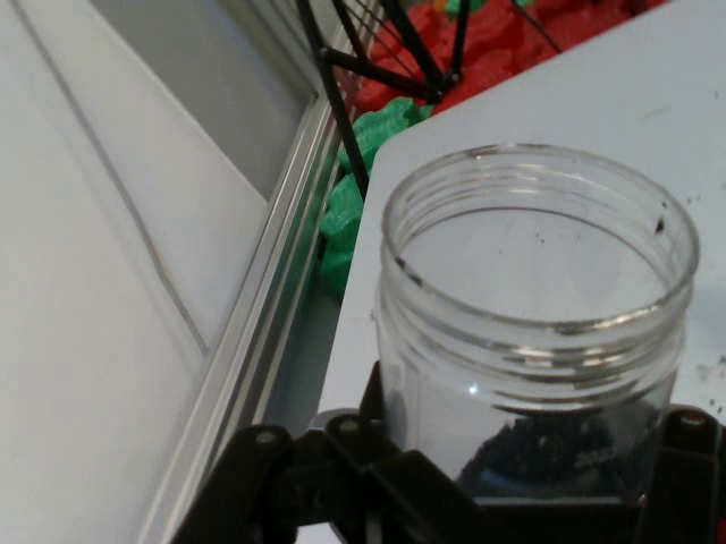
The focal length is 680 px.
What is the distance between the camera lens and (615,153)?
57.0cm

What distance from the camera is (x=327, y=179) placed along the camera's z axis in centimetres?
97.9

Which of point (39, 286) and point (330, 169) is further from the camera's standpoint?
point (330, 169)

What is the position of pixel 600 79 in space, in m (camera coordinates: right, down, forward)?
(0.225, -0.183, 0.654)

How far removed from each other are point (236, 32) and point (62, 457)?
0.679 metres

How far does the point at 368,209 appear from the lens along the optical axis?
0.741 metres

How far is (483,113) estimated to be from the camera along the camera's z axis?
739 millimetres

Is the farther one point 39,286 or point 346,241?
point 346,241

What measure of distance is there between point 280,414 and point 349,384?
316 millimetres

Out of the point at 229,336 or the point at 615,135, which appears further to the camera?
the point at 229,336

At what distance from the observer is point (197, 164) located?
862mm

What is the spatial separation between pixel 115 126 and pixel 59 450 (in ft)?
1.173

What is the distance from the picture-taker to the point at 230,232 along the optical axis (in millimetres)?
876

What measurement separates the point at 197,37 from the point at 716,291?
754 mm

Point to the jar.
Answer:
(533,294)

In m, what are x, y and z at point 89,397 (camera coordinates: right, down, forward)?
(-0.251, 0.115, 0.635)

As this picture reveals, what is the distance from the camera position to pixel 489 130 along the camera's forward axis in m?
0.708

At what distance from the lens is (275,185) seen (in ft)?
3.253
